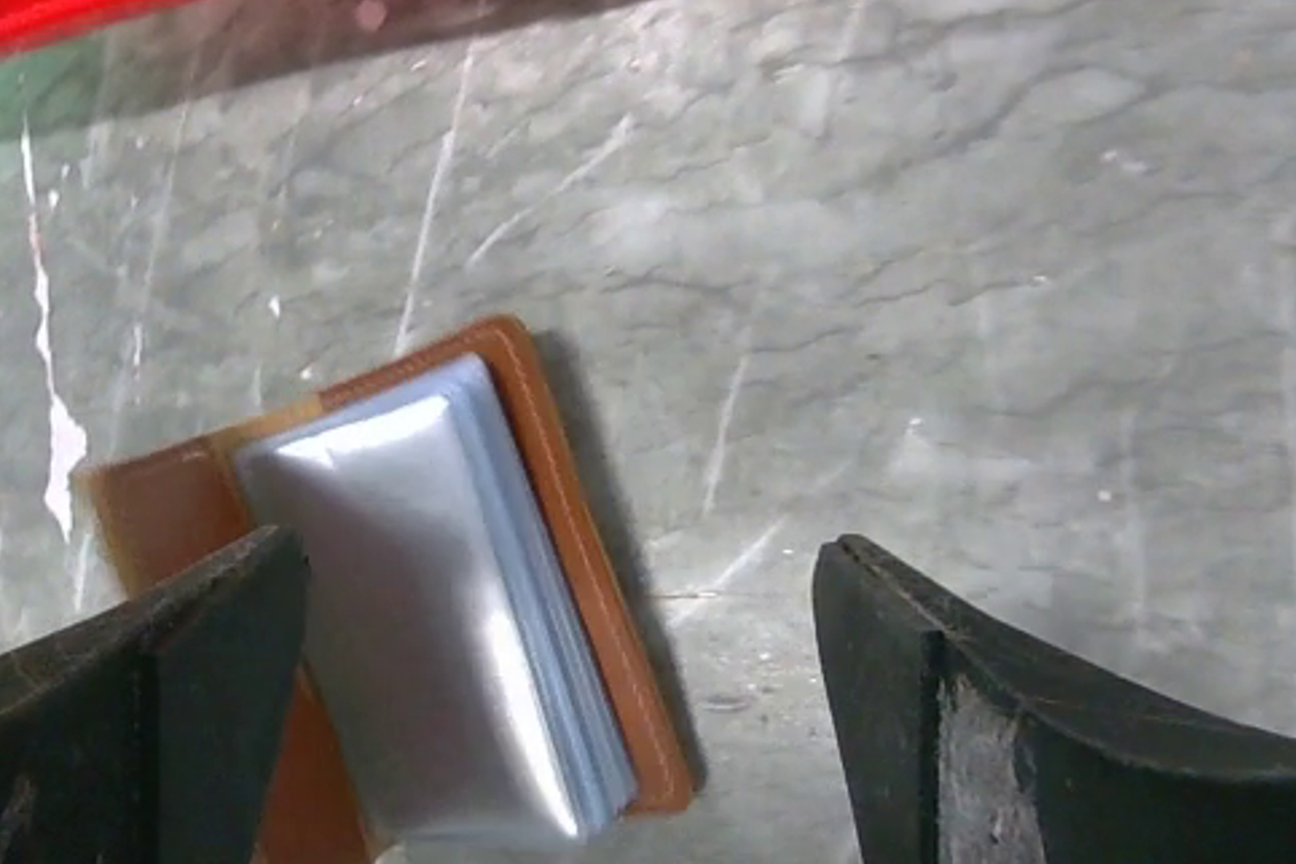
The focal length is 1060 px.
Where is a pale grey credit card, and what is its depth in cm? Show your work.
Position in the image: (452, 664)
Endpoints: (355, 402), (519, 845)
Size in pixels = sqrt((519 - 355)**2 + (845 - 402)**2) = 472 px
Actual size ~ 9.4 cm
Depth = focal length * actual size / size in pixels = 1060 * 9.4 / 472 = 21.1 cm
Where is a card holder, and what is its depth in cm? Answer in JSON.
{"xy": [170, 505], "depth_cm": 20.1}
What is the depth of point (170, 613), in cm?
11.5
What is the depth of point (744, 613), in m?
0.201
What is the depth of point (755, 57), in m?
0.187
